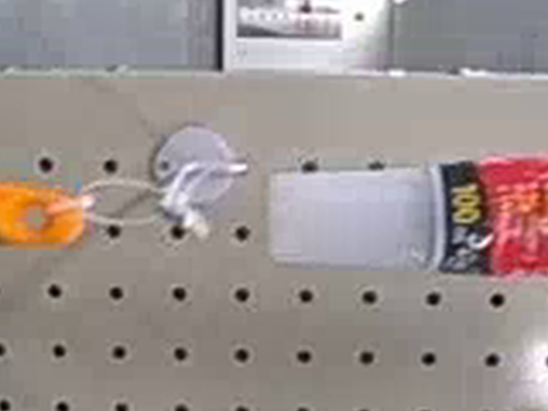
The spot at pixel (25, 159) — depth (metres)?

Approximately 0.329 metres.

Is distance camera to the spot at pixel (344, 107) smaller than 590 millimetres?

Yes.

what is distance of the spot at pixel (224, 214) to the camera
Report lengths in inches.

Estimated at 13.0 inches.

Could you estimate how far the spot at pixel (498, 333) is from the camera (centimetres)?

Roughly 33.8 centimetres.

